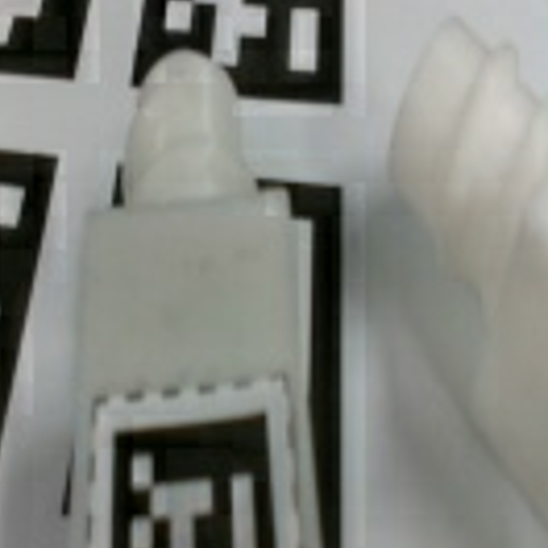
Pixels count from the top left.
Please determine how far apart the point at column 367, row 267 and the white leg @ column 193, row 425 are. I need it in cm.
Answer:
Around 5.8 cm
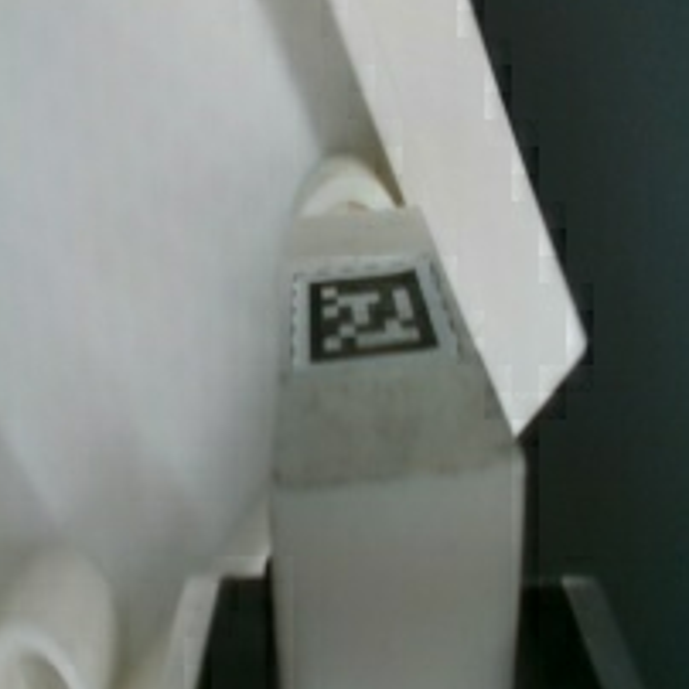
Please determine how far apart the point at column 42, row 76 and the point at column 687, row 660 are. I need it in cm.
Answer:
Around 23.8 cm
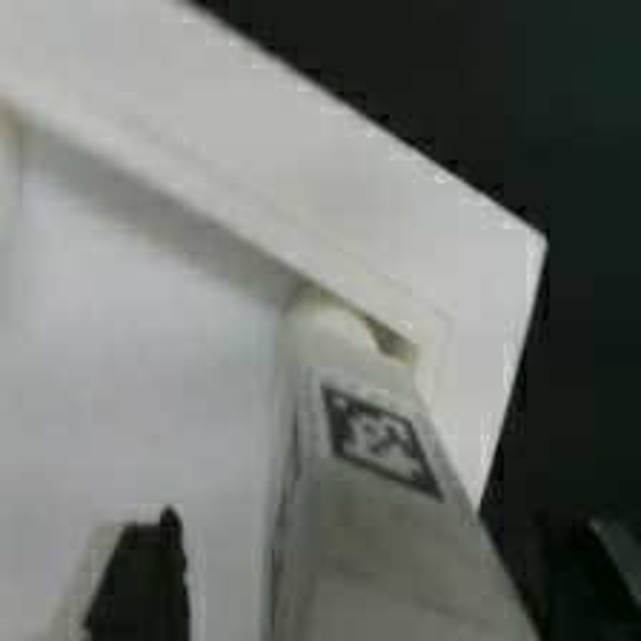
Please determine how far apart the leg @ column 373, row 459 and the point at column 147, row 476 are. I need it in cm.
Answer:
Around 10.8 cm
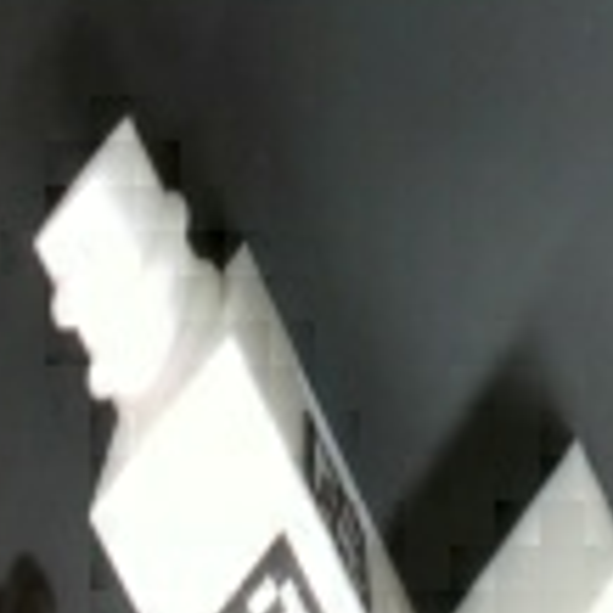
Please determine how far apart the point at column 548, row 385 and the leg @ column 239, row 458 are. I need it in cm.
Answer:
Around 6.9 cm
